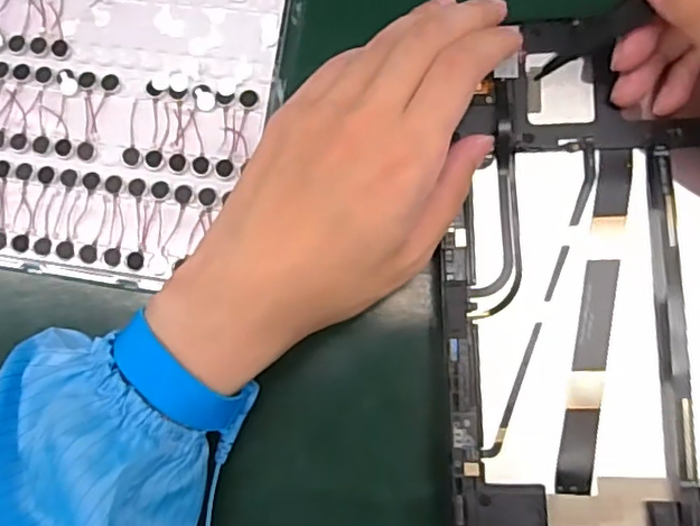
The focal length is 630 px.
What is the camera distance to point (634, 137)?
0.278 metres

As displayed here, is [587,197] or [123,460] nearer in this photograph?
[123,460]

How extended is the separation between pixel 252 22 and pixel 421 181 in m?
0.138

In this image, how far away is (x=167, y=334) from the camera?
9.18 inches

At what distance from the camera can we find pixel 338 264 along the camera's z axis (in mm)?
233

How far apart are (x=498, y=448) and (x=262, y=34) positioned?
0.713ft

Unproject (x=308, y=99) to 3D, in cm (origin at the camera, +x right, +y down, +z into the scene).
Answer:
(-1.7, -6.4, 24.7)

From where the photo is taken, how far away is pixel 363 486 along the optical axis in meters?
0.291

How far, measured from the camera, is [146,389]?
0.754 ft

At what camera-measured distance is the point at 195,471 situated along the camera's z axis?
0.248m

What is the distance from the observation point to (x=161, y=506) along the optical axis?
0.239 m

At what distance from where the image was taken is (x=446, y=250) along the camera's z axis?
27.4cm

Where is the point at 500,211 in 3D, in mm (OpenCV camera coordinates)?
(62, -22, 276)

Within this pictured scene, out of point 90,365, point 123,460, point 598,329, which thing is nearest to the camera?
point 123,460

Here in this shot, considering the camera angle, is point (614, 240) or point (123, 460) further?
point (614, 240)

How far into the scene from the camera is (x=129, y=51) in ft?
1.001

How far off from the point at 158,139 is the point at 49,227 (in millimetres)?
69

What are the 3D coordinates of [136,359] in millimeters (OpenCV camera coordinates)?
(-82, 37, 234)

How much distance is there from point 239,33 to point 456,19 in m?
0.115

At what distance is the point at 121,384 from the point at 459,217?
15.4 centimetres

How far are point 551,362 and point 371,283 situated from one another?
8.5cm

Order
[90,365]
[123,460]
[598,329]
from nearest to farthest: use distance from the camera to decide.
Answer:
[123,460] < [90,365] < [598,329]

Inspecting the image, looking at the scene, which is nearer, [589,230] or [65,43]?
[589,230]
